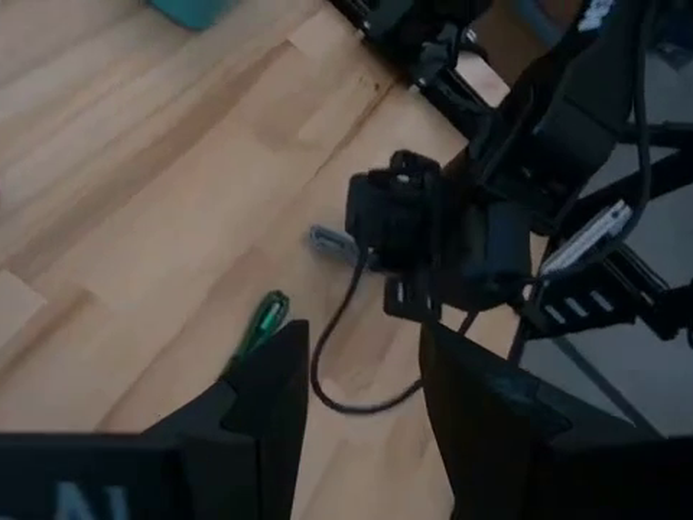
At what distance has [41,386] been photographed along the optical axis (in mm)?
339

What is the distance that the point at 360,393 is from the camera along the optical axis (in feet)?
1.573

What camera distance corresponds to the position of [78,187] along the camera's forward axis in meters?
0.401

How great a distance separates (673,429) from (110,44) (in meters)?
2.846

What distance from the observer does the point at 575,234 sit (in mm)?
699

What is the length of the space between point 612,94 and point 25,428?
480mm

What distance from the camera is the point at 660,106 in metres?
3.453

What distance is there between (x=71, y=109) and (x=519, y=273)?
1.356 feet

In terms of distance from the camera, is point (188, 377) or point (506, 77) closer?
point (188, 377)

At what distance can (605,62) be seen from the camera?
0.324 meters

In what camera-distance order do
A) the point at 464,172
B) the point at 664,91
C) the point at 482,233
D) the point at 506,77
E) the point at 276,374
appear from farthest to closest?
the point at 664,91, the point at 506,77, the point at 464,172, the point at 482,233, the point at 276,374

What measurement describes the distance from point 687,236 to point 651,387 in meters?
1.251

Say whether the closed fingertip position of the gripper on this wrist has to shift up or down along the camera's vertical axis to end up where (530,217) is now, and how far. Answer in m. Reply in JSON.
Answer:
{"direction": "up", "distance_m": 0.052}

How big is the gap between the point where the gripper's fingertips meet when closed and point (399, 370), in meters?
0.420

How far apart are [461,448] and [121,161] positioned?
432mm

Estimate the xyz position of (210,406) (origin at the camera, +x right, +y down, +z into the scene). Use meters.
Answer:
(-0.019, 0.021, 0.064)

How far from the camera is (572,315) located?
84.3cm

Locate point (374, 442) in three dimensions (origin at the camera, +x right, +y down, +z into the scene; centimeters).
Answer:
(2.8, 18.4, 47.0)

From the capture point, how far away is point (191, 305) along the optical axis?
0.419 metres

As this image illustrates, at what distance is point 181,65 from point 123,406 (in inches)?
13.89

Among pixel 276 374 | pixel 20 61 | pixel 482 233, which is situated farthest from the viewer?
pixel 20 61

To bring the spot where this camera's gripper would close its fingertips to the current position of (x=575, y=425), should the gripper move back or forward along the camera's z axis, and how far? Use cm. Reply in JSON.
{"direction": "back", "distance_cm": 4.7}

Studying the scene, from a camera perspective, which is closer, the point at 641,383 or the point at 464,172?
the point at 464,172

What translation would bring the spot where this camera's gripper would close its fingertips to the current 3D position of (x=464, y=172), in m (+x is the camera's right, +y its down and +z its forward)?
(0.087, -0.089, 0.264)

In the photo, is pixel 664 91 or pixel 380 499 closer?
pixel 380 499

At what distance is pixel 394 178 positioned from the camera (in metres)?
0.444

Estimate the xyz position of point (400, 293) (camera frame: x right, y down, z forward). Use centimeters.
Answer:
(4.8, 3.1, 42.3)
